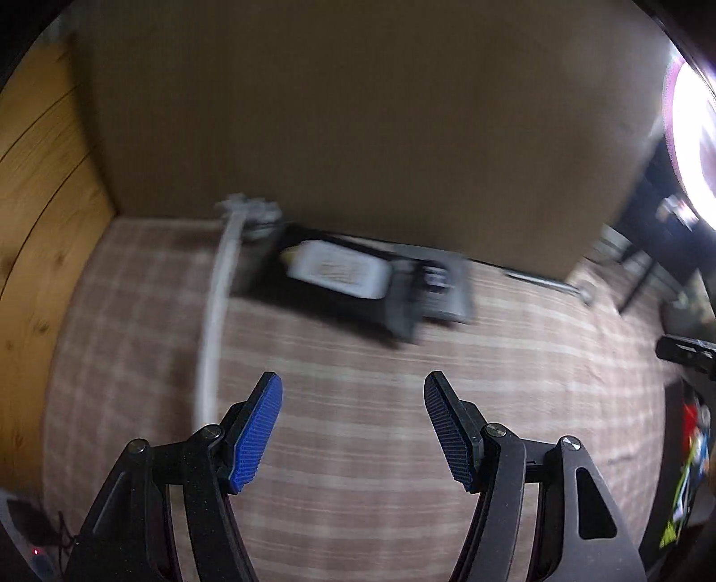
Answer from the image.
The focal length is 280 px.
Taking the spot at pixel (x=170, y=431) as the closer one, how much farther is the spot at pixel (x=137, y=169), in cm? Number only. 3.2
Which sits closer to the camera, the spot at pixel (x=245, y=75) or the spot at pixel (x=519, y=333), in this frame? spot at pixel (x=245, y=75)
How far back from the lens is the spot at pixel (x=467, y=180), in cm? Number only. 20.2
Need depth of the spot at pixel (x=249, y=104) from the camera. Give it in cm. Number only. 15.9
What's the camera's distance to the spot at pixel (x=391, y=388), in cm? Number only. 20.1
